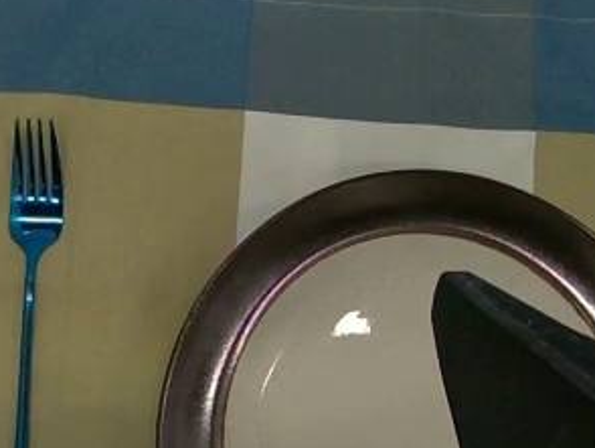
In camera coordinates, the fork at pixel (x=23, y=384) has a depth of 13.0 in.
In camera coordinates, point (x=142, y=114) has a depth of 14.1 in.
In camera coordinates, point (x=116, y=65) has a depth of 14.2 in.
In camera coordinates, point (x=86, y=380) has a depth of 13.2 in.
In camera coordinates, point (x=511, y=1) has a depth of 15.4 in.
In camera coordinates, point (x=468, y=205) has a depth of 13.6 in.
